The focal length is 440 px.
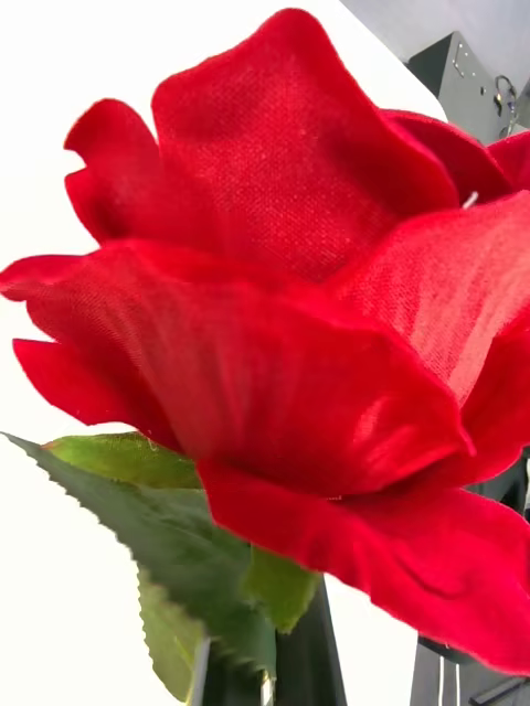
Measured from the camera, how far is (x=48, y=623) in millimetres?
190

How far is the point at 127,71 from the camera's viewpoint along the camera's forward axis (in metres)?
0.21

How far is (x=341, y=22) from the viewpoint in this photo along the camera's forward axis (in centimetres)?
30.0

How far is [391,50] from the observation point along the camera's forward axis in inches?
59.79

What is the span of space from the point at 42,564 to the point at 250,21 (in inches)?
12.21

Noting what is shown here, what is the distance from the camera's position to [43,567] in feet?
0.61

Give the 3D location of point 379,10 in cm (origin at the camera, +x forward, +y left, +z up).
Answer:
(148.4, -41.5, 119.2)

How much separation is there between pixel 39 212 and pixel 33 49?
71 mm

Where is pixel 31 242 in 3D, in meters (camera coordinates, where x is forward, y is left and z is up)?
(0.189, 0.100, 0.049)

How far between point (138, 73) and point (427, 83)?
1.58m

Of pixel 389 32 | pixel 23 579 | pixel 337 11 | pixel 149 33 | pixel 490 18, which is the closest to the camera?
pixel 23 579

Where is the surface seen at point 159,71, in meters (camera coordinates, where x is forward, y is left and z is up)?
(0.223, 0.052, 0.148)

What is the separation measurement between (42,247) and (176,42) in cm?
13.5

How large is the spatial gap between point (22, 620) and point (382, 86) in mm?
401

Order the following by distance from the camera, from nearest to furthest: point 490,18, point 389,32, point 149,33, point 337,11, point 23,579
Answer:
point 23,579 → point 149,33 → point 337,11 → point 389,32 → point 490,18

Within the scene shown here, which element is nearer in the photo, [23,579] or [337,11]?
[23,579]

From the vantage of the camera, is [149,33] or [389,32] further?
[389,32]

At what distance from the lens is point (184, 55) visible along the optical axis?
0.760 feet

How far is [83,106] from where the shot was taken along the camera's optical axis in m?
0.20

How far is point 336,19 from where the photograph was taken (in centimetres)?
29.6

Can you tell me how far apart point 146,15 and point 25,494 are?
237 millimetres

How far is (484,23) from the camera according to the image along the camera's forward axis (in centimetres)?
188.2
